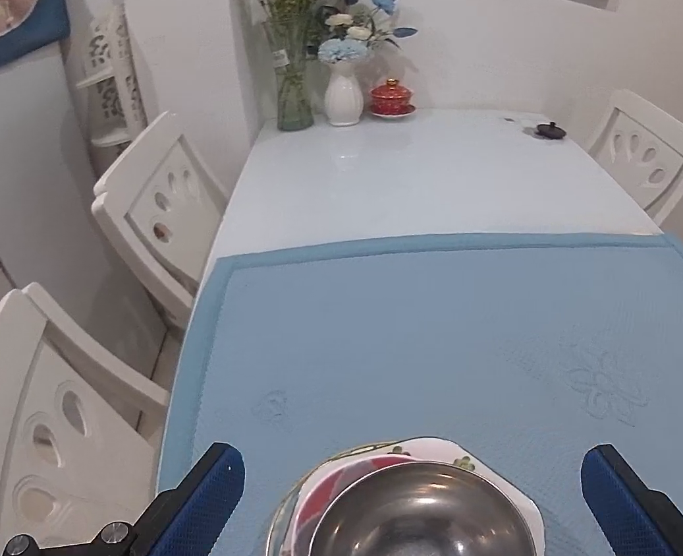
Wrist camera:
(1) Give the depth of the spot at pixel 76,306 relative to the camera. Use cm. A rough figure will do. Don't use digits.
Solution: ninety-two centimetres
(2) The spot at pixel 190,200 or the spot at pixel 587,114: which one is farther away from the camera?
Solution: the spot at pixel 587,114
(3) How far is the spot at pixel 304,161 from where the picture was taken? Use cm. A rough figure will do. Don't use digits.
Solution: seventy-seven centimetres
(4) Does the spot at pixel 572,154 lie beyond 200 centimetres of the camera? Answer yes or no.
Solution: no
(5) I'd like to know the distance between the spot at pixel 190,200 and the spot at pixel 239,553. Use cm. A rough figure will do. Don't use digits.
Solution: sixty centimetres
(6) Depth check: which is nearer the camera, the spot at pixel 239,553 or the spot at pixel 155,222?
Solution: the spot at pixel 239,553
